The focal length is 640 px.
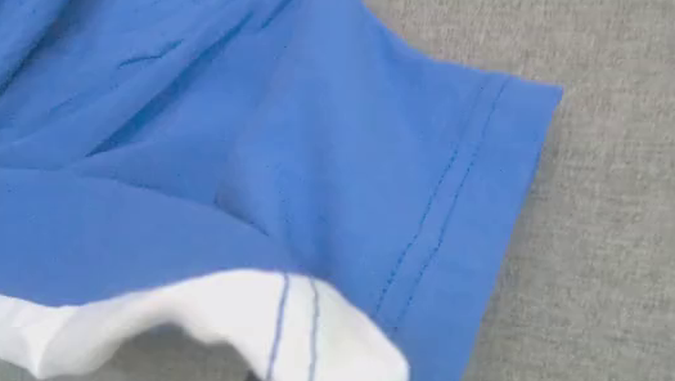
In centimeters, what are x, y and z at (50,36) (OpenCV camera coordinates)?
(-12.2, -6.5, 27.2)

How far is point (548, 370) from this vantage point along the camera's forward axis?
0.156 metres

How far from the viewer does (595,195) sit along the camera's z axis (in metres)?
0.167

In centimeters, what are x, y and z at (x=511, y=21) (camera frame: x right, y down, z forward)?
(5.0, -4.8, 19.6)

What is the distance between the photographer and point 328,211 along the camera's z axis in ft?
0.530

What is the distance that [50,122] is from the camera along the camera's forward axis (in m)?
0.245

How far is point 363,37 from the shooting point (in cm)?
19.3

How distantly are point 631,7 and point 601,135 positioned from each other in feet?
0.126

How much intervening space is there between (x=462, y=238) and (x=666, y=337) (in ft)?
0.170

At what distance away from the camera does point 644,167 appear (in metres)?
0.165

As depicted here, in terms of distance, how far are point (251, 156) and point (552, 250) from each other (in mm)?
82

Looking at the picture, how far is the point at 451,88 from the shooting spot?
0.178m

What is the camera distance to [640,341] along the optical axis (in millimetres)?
150

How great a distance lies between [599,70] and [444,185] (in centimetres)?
5.5

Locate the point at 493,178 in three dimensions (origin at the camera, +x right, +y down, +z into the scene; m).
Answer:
(0.039, -0.003, 0.163)

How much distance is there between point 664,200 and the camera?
0.525ft

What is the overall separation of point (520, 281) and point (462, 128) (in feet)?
0.139
